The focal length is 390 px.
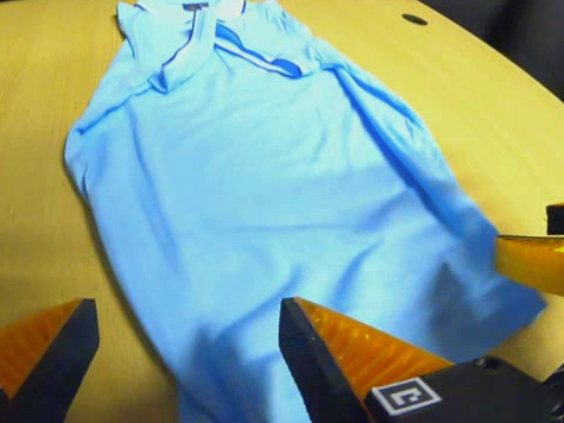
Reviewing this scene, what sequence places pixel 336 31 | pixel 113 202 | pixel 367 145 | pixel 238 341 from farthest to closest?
pixel 336 31, pixel 367 145, pixel 113 202, pixel 238 341

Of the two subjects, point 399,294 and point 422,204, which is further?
point 422,204

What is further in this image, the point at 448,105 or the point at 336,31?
the point at 336,31

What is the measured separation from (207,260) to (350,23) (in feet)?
1.65

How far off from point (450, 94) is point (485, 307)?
0.33 m

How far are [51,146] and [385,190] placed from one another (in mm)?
271

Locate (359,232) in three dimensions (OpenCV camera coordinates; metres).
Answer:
(0.056, 0.018, 0.276)

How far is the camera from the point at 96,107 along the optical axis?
28.5 centimetres

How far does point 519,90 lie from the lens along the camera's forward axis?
0.53 m

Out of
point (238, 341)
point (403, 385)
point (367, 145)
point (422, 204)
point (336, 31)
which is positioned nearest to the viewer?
point (403, 385)

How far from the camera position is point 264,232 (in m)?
0.26

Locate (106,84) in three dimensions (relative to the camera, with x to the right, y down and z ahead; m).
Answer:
(-0.160, -0.129, 0.308)

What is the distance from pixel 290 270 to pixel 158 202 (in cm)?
10.1

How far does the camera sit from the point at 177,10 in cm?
44.6

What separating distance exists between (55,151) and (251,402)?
0.24 meters

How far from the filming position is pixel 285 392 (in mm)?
188

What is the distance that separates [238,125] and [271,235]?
4.84 inches

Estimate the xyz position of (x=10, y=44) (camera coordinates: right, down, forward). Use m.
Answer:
(-0.321, -0.216, 0.332)

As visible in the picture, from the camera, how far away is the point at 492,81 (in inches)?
20.39

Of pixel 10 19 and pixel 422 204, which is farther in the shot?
pixel 10 19

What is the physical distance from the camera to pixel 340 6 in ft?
1.93

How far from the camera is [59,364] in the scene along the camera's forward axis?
96mm

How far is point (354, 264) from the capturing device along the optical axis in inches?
10.13
